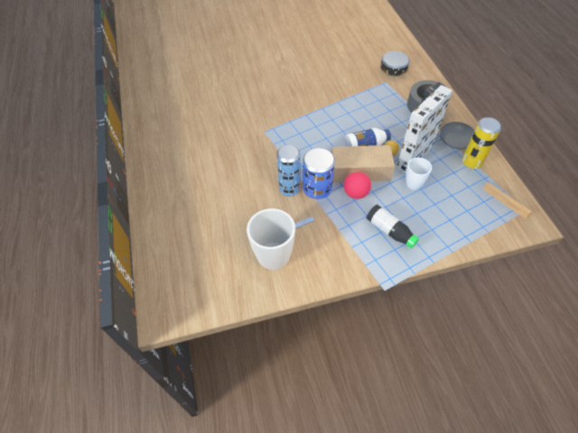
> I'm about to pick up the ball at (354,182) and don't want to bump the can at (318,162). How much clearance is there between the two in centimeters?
2.7 centimetres
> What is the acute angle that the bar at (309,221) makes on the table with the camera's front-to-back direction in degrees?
66 degrees
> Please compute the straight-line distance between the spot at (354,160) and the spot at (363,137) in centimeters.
8.8 centimetres
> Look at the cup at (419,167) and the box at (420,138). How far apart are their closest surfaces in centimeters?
0.9 centimetres
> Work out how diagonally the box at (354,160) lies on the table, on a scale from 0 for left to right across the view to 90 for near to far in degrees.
1 degree
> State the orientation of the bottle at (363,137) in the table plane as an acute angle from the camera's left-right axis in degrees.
17 degrees
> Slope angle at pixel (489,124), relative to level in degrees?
1 degree
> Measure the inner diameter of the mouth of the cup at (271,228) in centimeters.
9.1 centimetres
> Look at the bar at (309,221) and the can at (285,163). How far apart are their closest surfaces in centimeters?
7.6 centimetres
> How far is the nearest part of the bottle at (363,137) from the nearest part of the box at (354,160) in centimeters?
0.9 centimetres
